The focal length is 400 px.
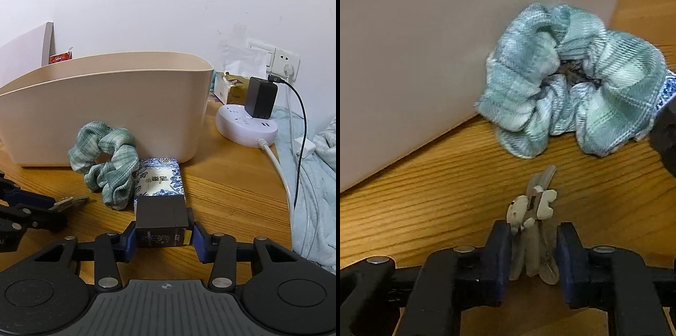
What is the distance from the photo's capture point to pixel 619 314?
0.073 meters

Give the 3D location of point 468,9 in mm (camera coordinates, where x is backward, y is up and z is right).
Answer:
(-144, 61, -16)

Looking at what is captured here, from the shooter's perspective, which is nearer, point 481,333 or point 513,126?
point 481,333

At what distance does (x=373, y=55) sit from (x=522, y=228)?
8.7cm

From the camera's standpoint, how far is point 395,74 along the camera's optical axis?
14.5cm

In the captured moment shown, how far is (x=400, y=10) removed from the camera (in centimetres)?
12.3

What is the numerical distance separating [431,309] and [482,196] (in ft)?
0.379

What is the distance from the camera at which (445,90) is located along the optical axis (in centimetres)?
17.3

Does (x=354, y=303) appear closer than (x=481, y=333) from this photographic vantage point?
Yes

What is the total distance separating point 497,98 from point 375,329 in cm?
10.9

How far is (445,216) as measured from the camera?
184 millimetres

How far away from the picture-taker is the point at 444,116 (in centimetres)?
18.8

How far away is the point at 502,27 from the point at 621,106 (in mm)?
64

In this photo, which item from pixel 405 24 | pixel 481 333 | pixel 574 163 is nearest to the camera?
pixel 405 24

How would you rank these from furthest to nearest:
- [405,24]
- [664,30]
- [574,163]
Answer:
[664,30], [574,163], [405,24]

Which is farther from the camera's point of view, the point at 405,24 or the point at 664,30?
the point at 664,30

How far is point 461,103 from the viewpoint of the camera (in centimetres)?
19.0

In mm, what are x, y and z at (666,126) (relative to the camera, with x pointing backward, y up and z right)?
(-187, 20, 79)

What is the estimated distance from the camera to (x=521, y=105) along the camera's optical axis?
17.3cm

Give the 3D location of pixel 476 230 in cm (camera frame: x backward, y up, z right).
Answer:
(-18.0, -2.9, -1.4)

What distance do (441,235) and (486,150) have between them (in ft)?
0.175

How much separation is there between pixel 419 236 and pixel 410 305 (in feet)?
0.336

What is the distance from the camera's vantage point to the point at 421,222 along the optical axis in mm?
182
